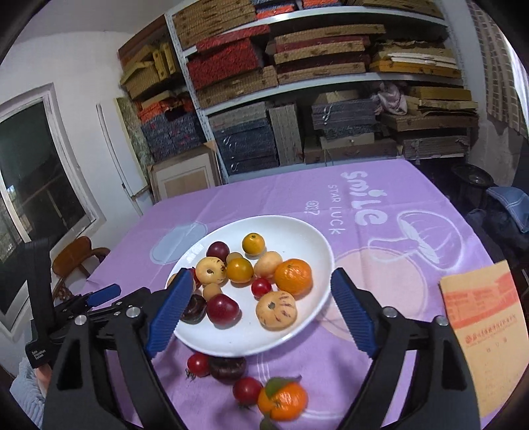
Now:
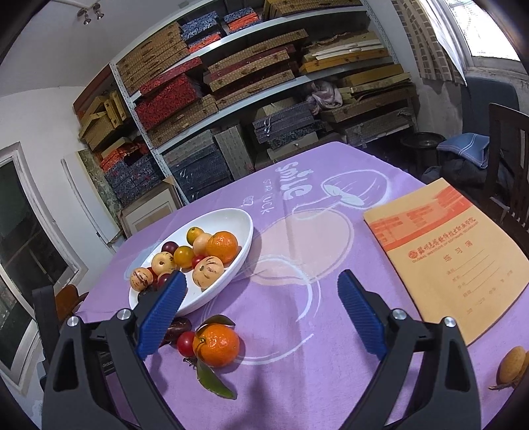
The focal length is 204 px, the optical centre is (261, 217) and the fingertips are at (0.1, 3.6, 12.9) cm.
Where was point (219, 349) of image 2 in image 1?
[291, 411]
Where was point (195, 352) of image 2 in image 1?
[262, 408]
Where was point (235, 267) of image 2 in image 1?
[310, 312]
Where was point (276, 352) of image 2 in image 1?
[340, 410]
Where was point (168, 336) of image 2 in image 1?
[221, 378]
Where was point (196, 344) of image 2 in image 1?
[266, 403]
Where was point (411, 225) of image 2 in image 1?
[474, 307]
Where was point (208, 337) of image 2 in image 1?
[281, 400]
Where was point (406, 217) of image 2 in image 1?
[472, 296]
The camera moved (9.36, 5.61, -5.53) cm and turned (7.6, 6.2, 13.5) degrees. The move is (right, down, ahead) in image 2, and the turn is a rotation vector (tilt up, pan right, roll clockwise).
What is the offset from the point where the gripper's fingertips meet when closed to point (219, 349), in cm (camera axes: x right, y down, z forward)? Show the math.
In image 1: (291, 411)
Lens distortion: too large to triangulate
Depth ≈ 15.1 cm
Right of the camera ≈ -3.7 cm
Down from the camera ≈ 11.7 cm
From the fingertips = (right, down, depth) − fingertips = (-3.7, 11.7, 15.1) − (0.1, 3.6, 12.9) = (-3.8, 8.1, 2.2) cm
Between the fingers? no
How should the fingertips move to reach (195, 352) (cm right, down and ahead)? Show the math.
In image 1: (262, 408)
Lens distortion: too large to triangulate
Depth ≈ 14.9 cm
Right of the camera ≈ -6.0 cm
Down from the camera ≈ 12.3 cm
From the fingertips = (right, down, depth) − fingertips = (-6.0, 12.3, 14.9) − (0.1, 3.6, 12.9) = (-6.1, 8.7, 2.0) cm
Between the fingers? no
